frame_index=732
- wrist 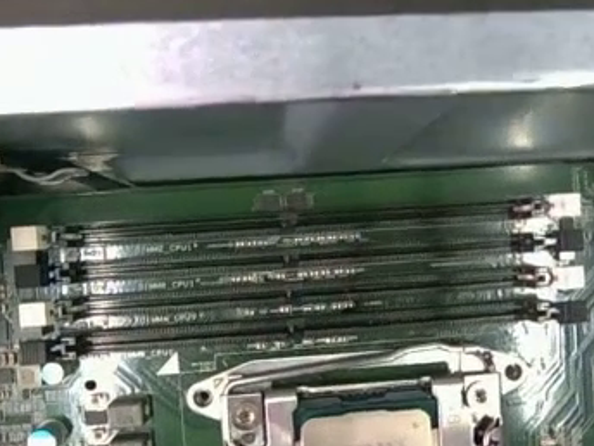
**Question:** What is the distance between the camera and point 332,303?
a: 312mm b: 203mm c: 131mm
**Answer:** b

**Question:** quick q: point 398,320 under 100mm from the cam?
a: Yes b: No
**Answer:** b

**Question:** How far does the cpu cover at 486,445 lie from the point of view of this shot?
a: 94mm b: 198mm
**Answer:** b

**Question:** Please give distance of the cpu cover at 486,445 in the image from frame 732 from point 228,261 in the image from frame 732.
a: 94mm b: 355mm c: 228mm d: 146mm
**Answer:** a

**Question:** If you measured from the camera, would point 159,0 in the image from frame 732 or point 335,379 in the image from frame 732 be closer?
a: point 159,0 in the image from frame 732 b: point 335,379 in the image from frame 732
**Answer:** a

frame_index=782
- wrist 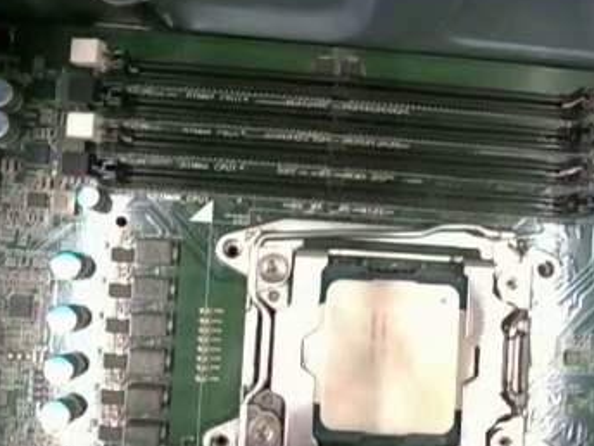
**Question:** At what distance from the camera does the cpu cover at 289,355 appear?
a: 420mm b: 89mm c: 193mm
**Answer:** c

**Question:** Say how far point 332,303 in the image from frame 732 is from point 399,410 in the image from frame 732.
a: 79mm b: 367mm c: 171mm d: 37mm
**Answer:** d

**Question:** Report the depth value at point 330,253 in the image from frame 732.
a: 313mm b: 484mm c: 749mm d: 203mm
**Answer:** d

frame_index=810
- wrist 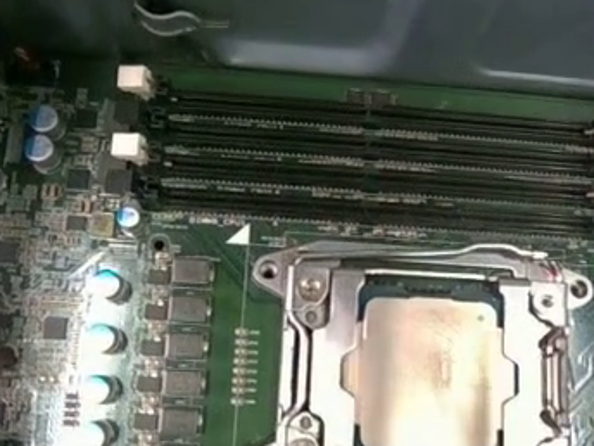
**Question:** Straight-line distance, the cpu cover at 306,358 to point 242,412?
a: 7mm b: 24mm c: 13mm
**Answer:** b

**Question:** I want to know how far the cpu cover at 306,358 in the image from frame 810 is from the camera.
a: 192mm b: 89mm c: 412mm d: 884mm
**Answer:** a

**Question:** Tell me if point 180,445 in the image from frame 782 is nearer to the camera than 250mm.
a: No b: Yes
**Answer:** b

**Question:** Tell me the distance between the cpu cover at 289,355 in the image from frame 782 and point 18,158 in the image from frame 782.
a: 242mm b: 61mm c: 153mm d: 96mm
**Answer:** d

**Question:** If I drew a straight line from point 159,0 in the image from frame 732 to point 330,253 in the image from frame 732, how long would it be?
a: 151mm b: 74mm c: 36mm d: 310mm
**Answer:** a

